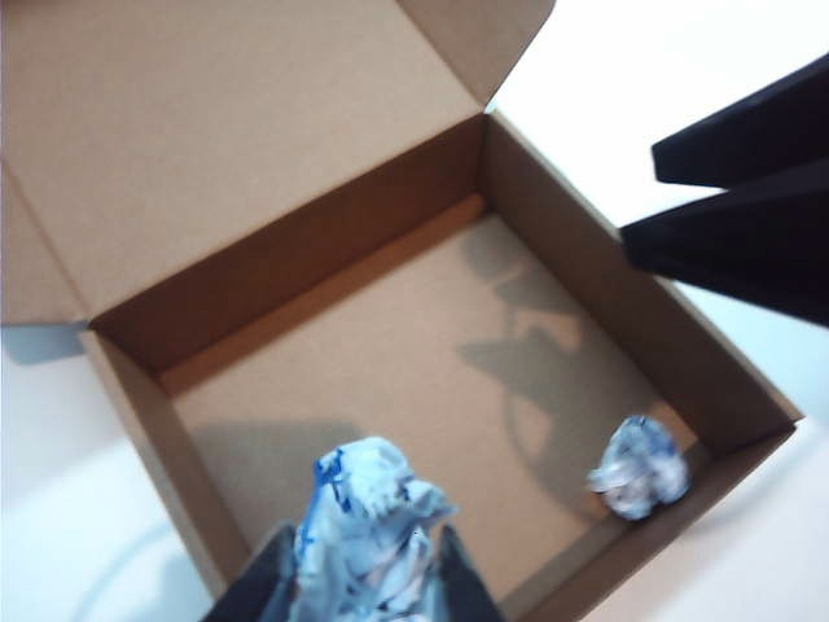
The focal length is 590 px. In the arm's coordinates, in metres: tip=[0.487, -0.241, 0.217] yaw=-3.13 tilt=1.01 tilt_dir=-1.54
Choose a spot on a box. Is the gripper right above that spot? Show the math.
Box: at (312, 253)
Where the gripper would land: (411, 602)
Error right in the image ≈ -0.050 m
Error up in the image ≈ 0.147 m
Image right, in the arm's axes = (cos(yaw), sin(yaw)) = (cos(-3.13), sin(-3.13)) = (-1.000, -0.012)
Image up, in the arm's axes = (-sin(yaw), cos(yaw)) = (0.012, -1.000)
Move = error right · image right + error up · image up = -0.050 · (-1.000, -0.012) + 0.147 · (0.012, -1.000) = (0.052, -0.146) m
Goal = tip + move = (0.487, -0.241) + (0.052, -0.146) = (0.539, -0.387) m
Length of the move = √(0.052² + (-0.146)²) = 0.155 m
Lined up (within 0.02 m)? 0.155 ≥ 0.02, so no
